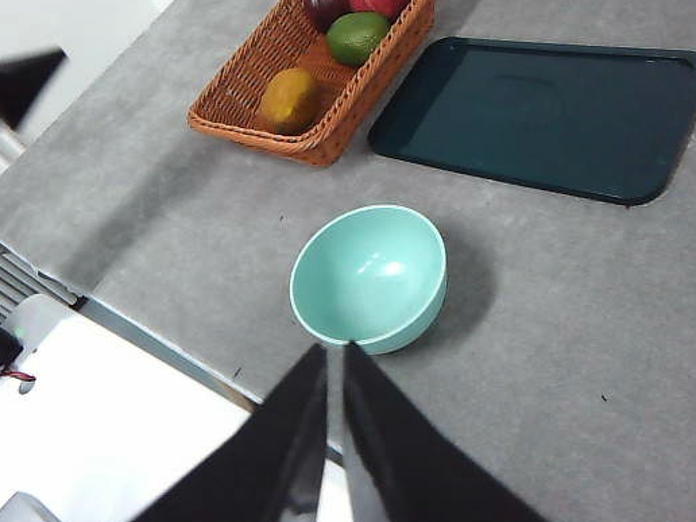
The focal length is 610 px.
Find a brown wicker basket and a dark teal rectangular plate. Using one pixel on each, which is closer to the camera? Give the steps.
Brown wicker basket: at (286, 42), depth ≈ 71.0 cm
Dark teal rectangular plate: at (580, 120), depth ≈ 51.3 cm
Comparison: 51.3 < 71.0
Answer: dark teal rectangular plate
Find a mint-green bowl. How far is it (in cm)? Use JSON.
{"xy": [370, 273], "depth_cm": 50.0}
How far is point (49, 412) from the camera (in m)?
0.549
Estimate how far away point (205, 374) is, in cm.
51.6
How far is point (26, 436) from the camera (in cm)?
54.2
